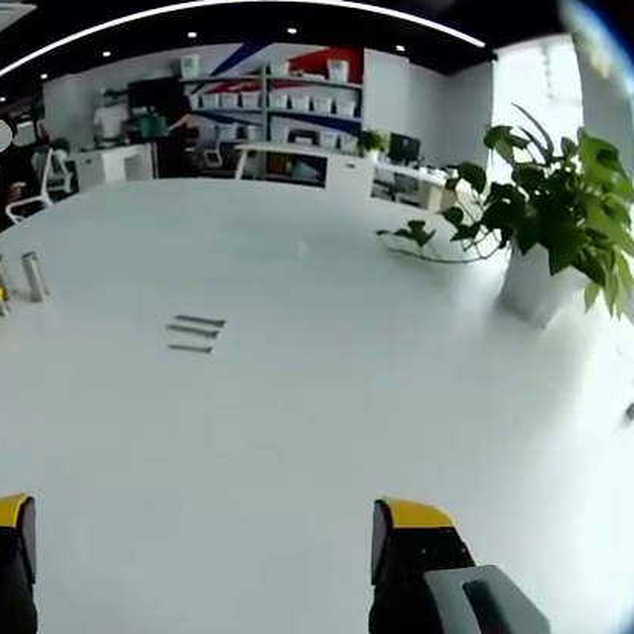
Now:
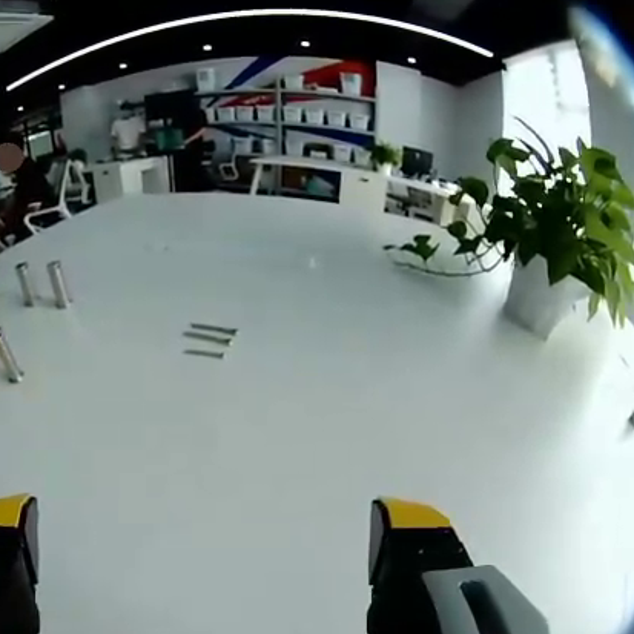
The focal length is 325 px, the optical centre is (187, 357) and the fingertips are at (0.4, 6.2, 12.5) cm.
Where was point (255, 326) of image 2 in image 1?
[243, 317]
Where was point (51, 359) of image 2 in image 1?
[33, 354]
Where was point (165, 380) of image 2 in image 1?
[150, 378]
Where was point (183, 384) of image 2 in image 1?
[170, 379]
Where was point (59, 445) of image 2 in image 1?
[40, 449]
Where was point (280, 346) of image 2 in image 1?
[272, 338]
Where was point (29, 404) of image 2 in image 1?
[9, 403]
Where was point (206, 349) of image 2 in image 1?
[193, 342]
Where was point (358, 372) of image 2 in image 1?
[356, 366]
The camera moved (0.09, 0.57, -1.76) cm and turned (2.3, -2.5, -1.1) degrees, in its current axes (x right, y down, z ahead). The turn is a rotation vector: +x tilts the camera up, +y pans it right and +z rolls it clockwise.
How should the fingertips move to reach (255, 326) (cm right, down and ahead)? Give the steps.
Match in image 1: (243, 317)
Lens distortion: small
With the camera's turn undone = (243, 317) rotated by (-2.3, 2.5, 1.1) degrees = (258, 331)
Disparity in y = 331 - 326 = 5 px, too small to triangulate
Estimated depth ≈ 35.8 cm
Right of the camera = (x - centre x) × depth / focal length = (255 - 187) × 35.8 / 325 = 7.5 cm
Down from the camera = (y - centre y) × depth / focal length = (326 - 357) × 35.8 / 325 = -3.4 cm
Offset = (right, down, depth) - fingertips = (7.5, -3.4, 35.8) - (0.4, 6.2, 12.5) = (7.1, -9.6, 23.3) cm
Would closing now pinch that exact spot? no
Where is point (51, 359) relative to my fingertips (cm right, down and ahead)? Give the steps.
Match in image 1: (33, 354)
Lens distortion: small
With the camera's turn undone = (33, 354) rotated by (-2.3, 2.5, 1.1) degrees = (50, 364)
Disparity in y = 364 - 359 = 5 px, too small to triangulate
Estimated depth ≈ 33.6 cm
Right of the camera ≈ -15.0 cm
Down from the camera ≈ 0.2 cm
Offset = (right, down, depth) - fingertips = (-15.0, 0.2, 33.6) - (0.4, 6.2, 12.5) = (-15.4, -6.0, 21.1) cm
Would closing now pinch that exact spot? no
